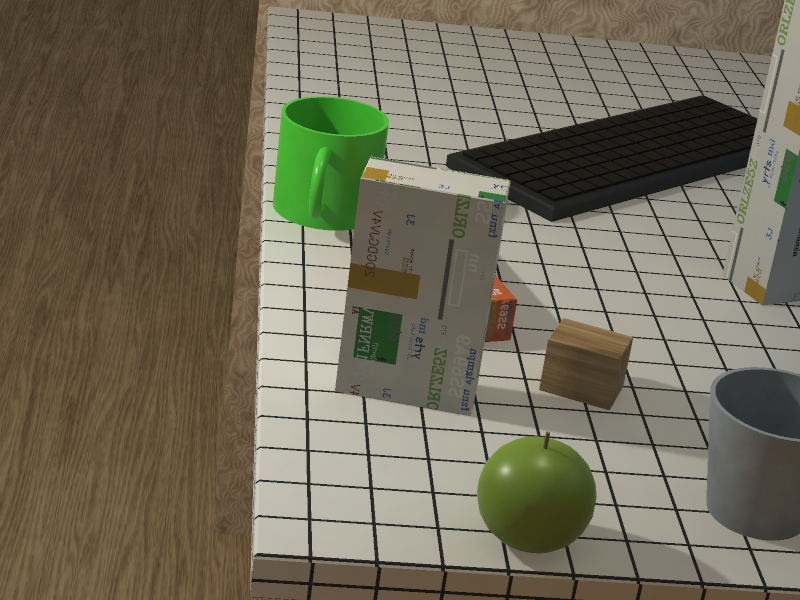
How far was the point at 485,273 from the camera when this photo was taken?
3.631 feet

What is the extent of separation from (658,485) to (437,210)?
223 mm

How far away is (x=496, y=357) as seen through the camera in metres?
1.23

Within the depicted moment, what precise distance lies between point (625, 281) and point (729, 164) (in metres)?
0.29

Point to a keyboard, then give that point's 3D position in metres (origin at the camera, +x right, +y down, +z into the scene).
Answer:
(616, 156), at (0.194, -0.129, 1.566)

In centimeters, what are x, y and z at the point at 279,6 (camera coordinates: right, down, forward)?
(-13.1, -31.8, 189.3)

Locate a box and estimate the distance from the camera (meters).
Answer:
[420, 284], 1.117 meters

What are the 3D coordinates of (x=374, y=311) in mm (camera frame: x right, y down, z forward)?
(-17, 7, 1130)

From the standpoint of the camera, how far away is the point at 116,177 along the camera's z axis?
124.07 inches

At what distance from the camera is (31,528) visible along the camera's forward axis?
216.0cm

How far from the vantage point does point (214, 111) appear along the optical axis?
11.493 ft

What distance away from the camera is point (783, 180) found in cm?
132.3

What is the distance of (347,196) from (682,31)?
692mm

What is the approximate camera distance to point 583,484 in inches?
39.18

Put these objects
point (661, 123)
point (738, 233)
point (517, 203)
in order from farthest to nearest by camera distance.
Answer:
point (661, 123)
point (517, 203)
point (738, 233)

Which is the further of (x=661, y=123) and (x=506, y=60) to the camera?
(x=506, y=60)

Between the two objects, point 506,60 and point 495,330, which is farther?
point 506,60

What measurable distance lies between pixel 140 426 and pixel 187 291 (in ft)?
1.39

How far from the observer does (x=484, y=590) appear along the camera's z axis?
3.294ft
